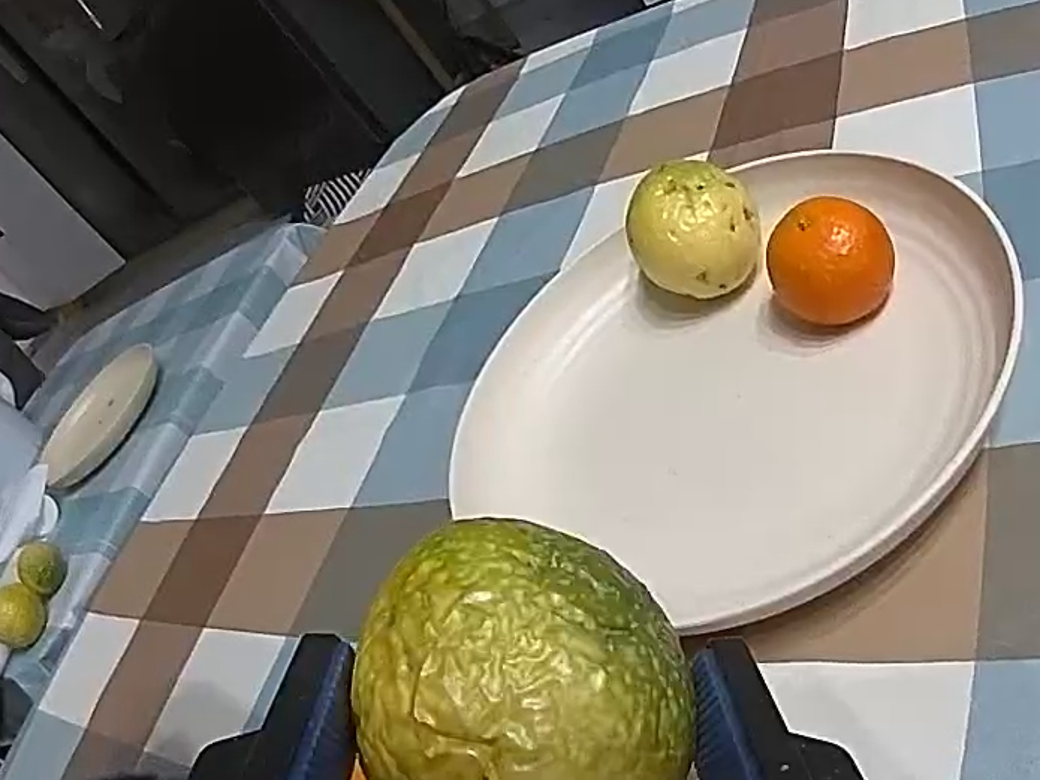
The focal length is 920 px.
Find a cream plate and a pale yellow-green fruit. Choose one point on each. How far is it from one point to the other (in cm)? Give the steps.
Cream plate: at (630, 500), depth ≈ 31.1 cm
Pale yellow-green fruit: at (693, 226), depth ≈ 32.4 cm
Offset across the image ≈ 10.1 cm
Depth offset = 32.4 − 31.1 = 1.3 cm
Total distance = √(offset across the image² + depth offset²) = √(10.1² + 1.3²) = 10.2 cm
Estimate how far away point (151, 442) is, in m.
0.889
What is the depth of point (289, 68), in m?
2.234
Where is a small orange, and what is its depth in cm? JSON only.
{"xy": [832, 261], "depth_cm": 28.4}
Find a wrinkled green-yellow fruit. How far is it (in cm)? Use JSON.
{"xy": [525, 702], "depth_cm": 10.5}
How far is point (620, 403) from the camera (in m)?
0.345
